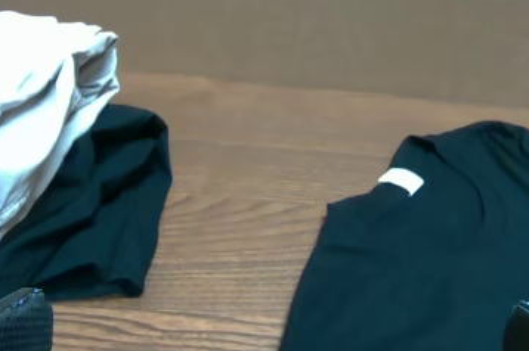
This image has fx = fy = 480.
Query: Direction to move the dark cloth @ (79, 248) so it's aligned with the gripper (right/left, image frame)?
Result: right
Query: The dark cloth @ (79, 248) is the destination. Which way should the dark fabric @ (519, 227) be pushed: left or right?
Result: left
